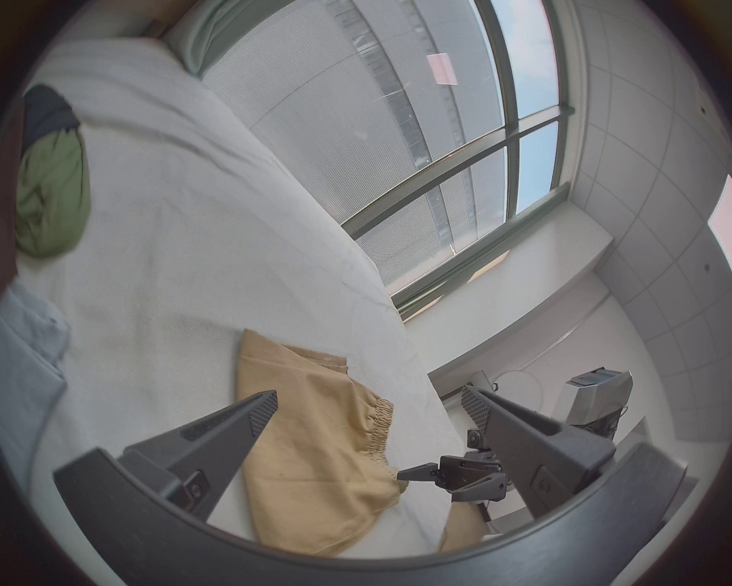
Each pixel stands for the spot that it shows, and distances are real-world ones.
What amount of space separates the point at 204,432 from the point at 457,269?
7.071 ft

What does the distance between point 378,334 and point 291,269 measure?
396mm

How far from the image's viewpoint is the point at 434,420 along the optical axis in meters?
0.655

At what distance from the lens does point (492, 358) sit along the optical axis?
6.663 feet

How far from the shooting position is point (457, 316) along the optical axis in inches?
75.56

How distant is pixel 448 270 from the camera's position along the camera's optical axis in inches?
75.29

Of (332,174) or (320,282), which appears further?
(332,174)

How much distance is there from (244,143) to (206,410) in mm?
799

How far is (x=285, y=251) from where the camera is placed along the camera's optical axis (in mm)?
423

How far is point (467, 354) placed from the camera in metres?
1.848

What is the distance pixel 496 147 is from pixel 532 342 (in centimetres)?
215.6

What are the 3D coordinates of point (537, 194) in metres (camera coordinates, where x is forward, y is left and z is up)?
(1.746, -2.069, 1.196)

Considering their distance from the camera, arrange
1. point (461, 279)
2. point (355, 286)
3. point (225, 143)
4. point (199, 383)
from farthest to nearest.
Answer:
point (461, 279) → point (355, 286) → point (225, 143) → point (199, 383)

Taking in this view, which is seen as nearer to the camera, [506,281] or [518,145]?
[518,145]

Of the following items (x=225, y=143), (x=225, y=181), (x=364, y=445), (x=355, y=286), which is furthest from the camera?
(x=355, y=286)

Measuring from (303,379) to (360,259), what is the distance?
102.1 centimetres

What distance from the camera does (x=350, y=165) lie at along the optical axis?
1087 millimetres

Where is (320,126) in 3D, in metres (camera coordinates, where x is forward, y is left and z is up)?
(0.843, 0.241, 0.889)

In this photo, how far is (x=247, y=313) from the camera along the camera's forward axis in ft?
0.790

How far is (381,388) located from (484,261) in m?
2.013

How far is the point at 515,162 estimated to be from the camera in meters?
1.339

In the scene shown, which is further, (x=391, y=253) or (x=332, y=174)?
(x=391, y=253)

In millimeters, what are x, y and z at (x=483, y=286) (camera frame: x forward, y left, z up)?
(1895, -1248, 74)
